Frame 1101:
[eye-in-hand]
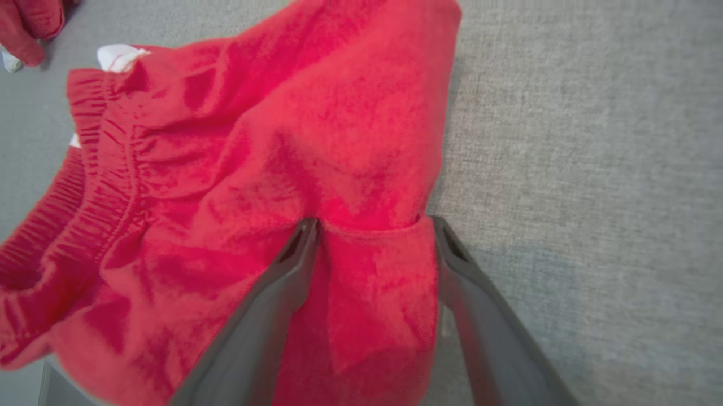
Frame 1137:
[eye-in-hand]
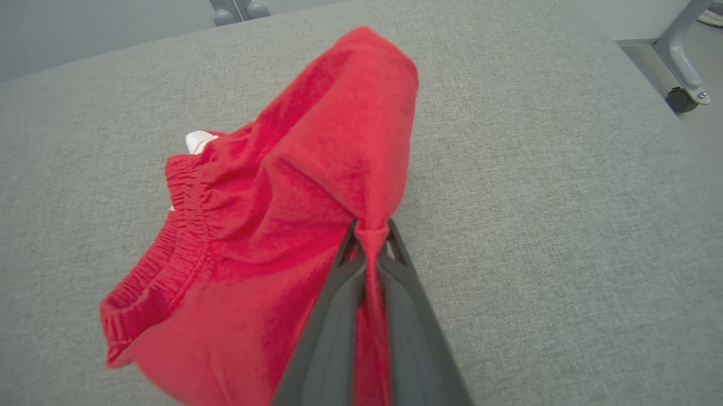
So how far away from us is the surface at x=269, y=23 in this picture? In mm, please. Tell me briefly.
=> Roughly 278 millimeters from the viewpoint.
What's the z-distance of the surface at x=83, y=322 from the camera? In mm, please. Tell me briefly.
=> Its depth is about 158 millimeters.
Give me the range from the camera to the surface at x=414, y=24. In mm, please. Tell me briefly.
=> I'd estimate 264 millimeters.
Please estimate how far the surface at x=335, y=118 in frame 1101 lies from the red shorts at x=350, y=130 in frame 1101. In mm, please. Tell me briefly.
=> I'd say 6 millimeters.
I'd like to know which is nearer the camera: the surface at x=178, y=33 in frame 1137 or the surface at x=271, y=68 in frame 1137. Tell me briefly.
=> Looks like the surface at x=271, y=68 in frame 1137.
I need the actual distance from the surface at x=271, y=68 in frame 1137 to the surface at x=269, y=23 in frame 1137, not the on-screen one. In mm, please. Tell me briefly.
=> Roughly 77 millimeters.
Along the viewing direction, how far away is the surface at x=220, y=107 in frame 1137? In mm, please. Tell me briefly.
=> The camera is 222 millimeters from the surface at x=220, y=107 in frame 1137.
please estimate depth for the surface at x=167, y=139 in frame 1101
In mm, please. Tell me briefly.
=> 107 millimeters, roughly.
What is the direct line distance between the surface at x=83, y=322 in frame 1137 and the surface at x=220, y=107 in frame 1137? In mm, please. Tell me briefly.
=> Somewhere around 169 millimeters.
